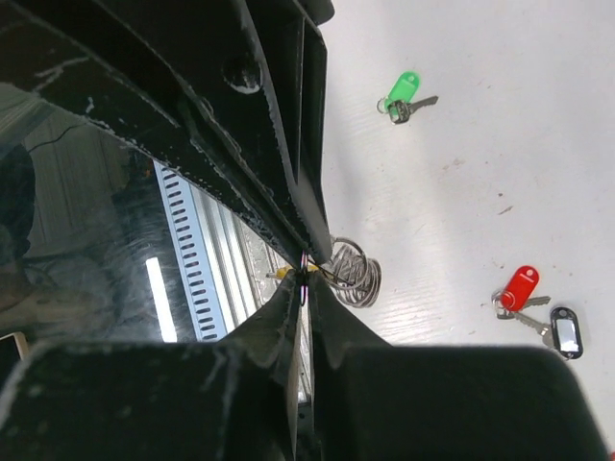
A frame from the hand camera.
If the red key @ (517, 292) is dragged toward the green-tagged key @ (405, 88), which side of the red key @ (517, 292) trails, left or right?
right

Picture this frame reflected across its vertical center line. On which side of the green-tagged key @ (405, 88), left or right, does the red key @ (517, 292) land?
left

